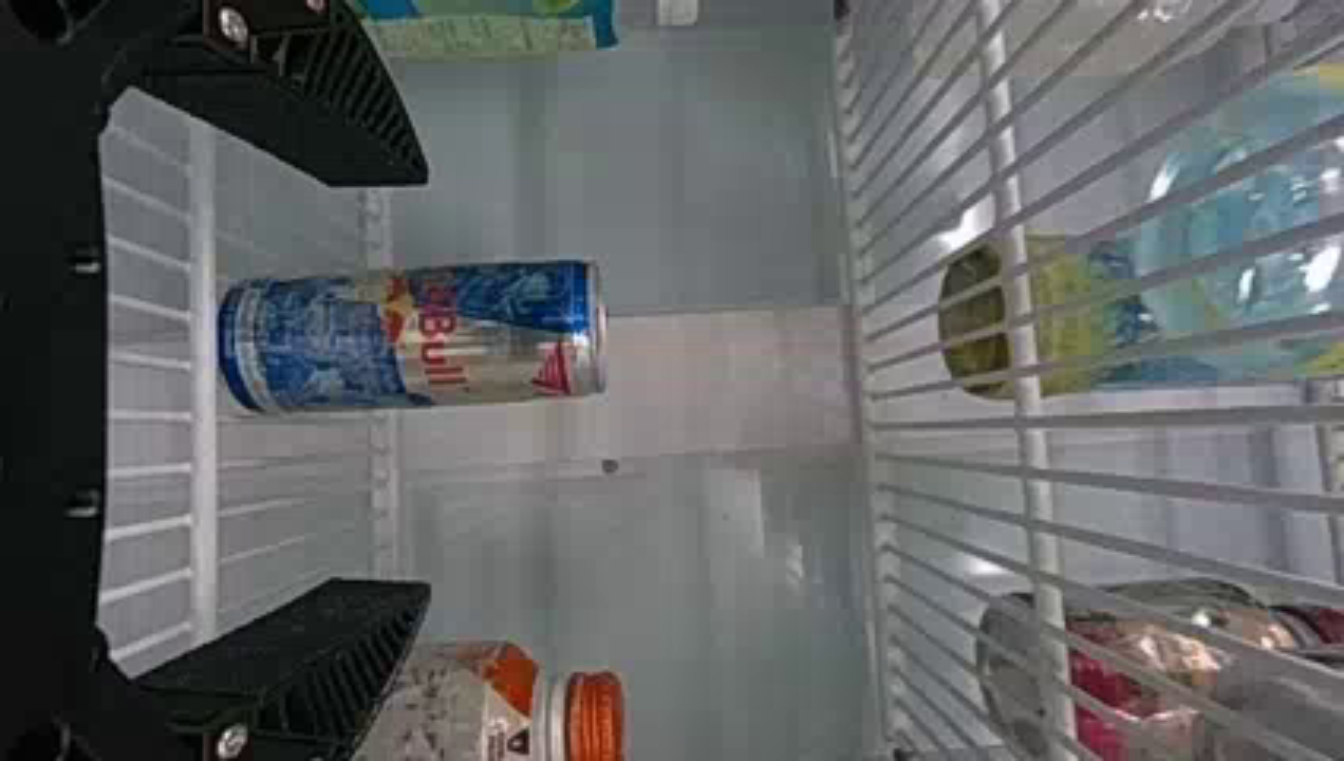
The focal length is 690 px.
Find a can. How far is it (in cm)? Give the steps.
Pixel: (477, 334)
Endpoints: (219, 350), (602, 326)
Apparent size = √((602 − 219)² + (350 − 326)²) = 384 px
Real size ≈ 13.3 cm
Depth = focal length × real size / apparent size = 690 × 13.3 / 384 = 23.9 cm
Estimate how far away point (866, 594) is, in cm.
40.6
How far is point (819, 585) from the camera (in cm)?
40.7
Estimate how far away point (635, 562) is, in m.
0.407
